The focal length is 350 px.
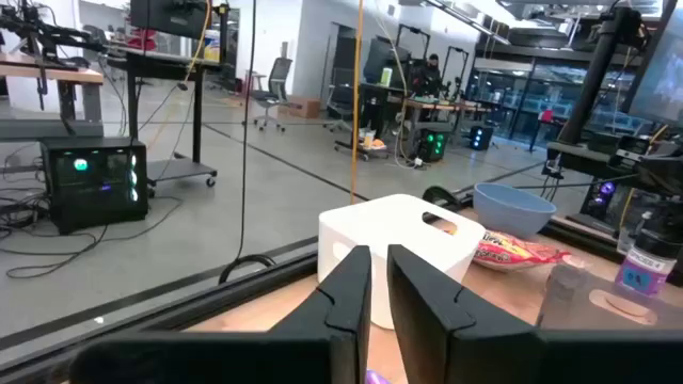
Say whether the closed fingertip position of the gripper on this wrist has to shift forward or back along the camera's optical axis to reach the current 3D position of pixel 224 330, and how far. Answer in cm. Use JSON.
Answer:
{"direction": "forward", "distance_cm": 20.7}

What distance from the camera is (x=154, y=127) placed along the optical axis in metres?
3.683

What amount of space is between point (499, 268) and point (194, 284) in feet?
5.331

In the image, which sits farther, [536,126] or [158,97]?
[536,126]

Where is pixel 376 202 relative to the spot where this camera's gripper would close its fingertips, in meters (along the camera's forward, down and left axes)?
(0.354, -0.010, -0.032)

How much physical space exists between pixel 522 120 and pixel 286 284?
212.25 inches

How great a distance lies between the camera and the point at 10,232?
1893 mm

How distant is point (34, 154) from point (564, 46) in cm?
589.1

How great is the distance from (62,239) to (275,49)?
14.492ft

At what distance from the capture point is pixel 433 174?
448.9cm

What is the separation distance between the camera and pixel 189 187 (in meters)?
2.856

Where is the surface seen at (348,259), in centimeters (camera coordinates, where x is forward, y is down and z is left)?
(9.3, 1.7, -0.1)

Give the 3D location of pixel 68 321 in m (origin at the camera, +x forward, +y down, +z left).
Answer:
(1.388, 0.512, 1.119)

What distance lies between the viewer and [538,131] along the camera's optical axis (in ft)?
15.785

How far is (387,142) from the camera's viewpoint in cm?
506.0

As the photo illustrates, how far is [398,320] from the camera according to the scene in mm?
92

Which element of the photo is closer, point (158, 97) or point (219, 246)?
point (219, 246)

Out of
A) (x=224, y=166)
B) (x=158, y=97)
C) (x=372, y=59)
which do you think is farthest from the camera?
(x=372, y=59)

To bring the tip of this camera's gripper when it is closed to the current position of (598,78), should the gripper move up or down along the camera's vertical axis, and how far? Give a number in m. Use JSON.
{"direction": "up", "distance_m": 0.369}

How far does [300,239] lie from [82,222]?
4.270ft

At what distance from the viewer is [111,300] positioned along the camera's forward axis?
153.4 cm

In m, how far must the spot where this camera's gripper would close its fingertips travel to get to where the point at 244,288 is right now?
0.284

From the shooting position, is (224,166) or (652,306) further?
(224,166)

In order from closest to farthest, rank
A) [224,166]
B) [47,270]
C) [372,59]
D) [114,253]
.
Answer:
[47,270], [114,253], [224,166], [372,59]

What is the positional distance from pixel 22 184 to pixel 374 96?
3.833 meters

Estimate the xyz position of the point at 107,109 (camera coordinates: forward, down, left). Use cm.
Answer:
(342.3, -86.3, 237.2)

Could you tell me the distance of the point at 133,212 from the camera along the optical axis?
7.295 feet
